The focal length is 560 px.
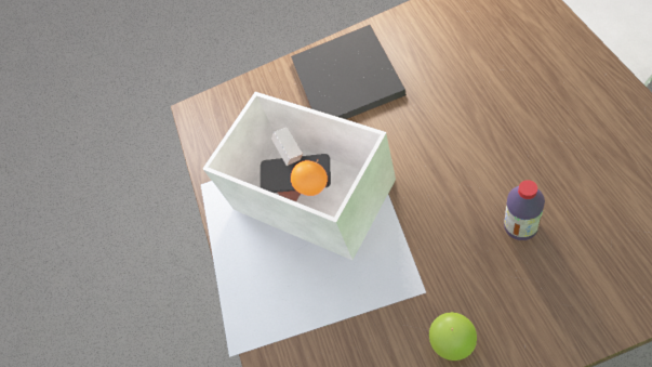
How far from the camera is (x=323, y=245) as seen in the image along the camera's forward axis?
1.124 metres

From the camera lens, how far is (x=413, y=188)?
3.828ft

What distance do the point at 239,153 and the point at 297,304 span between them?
1.099ft

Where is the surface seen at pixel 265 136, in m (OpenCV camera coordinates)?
(-0.135, -0.103, 1.243)

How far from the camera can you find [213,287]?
2.192 m

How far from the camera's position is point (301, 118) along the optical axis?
1149mm

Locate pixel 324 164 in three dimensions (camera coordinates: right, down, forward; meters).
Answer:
(-0.003, -0.040, 1.164)

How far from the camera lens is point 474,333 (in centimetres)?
94.2

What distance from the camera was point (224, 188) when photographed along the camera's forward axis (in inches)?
44.69

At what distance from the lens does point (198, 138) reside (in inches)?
53.63

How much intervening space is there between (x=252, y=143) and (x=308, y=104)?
0.676 ft

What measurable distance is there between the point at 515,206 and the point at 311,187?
1.222 feet

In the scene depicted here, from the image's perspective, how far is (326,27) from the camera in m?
2.784

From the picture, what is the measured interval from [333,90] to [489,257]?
0.524 meters

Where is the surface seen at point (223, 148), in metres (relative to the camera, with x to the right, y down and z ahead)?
(-0.206, -0.069, 1.119)

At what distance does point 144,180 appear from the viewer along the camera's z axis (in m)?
2.540

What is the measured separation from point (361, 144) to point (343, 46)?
37.2cm
